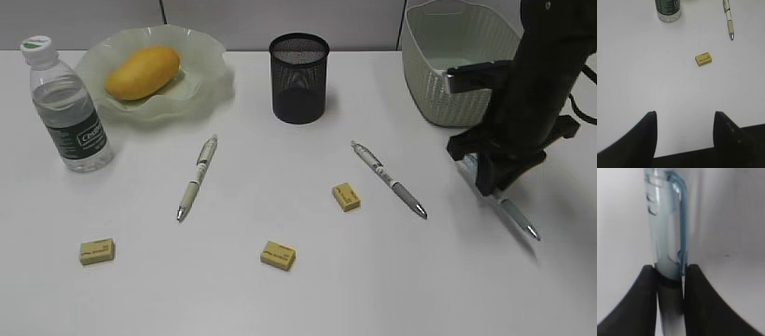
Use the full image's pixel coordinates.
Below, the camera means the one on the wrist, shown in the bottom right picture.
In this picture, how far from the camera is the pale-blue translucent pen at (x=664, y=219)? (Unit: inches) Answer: It's about 3.8 in away.
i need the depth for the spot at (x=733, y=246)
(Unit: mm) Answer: It's roughly 137 mm from the lens.
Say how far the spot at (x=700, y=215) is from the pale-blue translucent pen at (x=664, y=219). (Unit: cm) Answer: Roughly 3.5 cm.
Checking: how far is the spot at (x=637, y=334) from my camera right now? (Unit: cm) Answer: Roughly 7.1 cm.
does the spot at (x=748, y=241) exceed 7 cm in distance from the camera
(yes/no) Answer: Yes.
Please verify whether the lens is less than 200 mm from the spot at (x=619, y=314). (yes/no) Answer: Yes.
